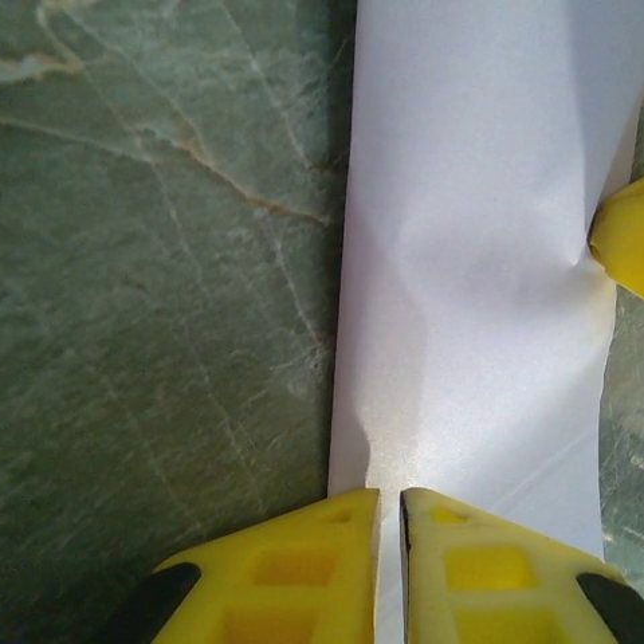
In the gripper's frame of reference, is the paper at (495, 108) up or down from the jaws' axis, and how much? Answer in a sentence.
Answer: In the end effector's frame, the vertical correction needed to align with the paper at (495, 108) is 6.6 cm up.
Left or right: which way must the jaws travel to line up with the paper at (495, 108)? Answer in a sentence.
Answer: Aligning the TCP with the paper at (495, 108) requires a shift to the right.
